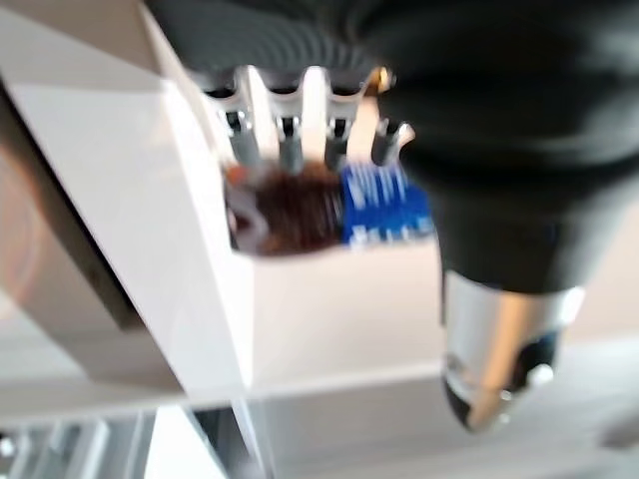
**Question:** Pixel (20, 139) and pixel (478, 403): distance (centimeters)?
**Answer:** 19.5 centimeters

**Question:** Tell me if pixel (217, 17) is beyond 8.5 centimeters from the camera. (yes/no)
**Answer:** no

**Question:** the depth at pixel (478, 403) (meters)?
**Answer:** Somewhere near 0.092 meters.

